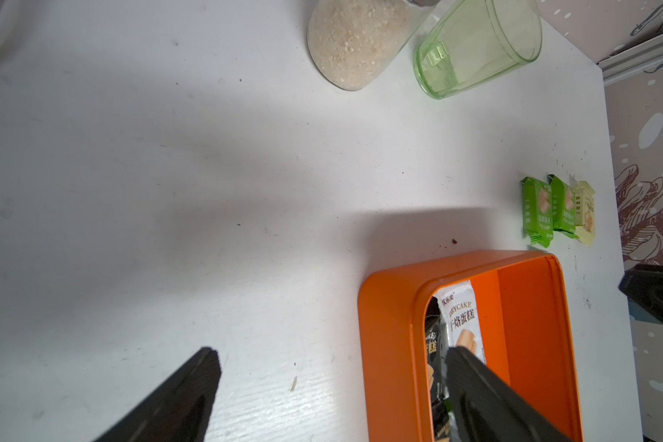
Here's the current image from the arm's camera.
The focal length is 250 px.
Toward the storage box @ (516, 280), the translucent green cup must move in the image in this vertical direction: down.
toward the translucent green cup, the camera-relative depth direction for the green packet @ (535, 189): closer
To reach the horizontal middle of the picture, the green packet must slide left.
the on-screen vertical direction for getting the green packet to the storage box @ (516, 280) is down
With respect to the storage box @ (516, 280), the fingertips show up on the left side of the frame.
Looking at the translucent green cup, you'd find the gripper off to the left in this shot.
